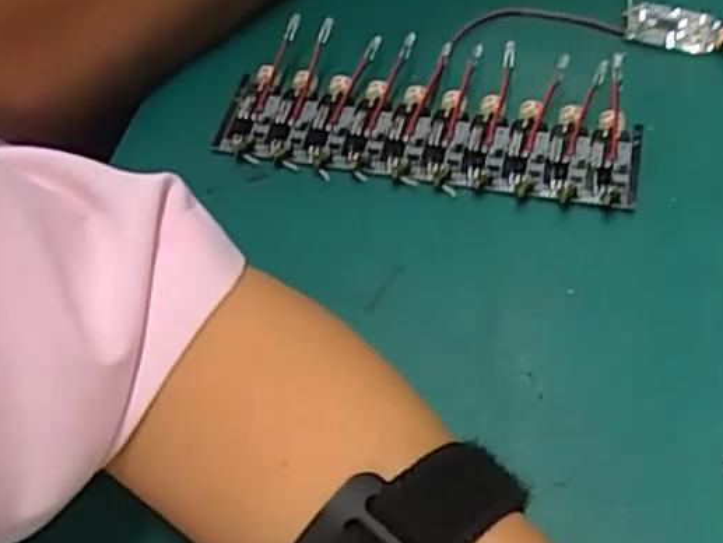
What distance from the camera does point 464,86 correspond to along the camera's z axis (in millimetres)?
341

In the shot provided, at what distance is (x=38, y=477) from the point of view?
194mm

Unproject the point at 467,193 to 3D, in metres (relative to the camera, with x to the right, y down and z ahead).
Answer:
(0.040, -0.029, 0.321)

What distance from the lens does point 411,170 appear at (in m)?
0.328

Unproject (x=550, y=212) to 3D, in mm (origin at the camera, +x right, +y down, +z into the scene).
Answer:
(70, -22, 313)

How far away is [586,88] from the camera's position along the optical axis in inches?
13.24

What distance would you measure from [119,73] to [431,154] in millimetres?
135

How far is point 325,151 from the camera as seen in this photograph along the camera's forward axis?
0.336 meters

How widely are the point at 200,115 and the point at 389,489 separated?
218 millimetres

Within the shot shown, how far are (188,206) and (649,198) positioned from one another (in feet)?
0.582

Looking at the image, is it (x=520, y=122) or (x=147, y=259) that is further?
(x=520, y=122)

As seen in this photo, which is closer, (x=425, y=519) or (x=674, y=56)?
(x=425, y=519)

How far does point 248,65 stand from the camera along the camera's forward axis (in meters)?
0.361

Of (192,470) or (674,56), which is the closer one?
(192,470)

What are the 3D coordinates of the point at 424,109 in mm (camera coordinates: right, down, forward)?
(25, -64, 341)

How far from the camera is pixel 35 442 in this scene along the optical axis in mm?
190

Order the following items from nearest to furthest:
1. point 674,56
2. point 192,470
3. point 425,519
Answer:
point 425,519
point 192,470
point 674,56

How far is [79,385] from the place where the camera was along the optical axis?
193mm

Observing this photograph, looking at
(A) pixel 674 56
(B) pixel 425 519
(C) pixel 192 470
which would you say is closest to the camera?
(B) pixel 425 519

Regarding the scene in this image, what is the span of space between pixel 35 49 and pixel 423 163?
0.154 m

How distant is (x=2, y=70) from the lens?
0.343 m

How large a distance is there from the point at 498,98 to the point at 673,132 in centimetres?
7.1

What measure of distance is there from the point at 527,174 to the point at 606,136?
0.037 meters
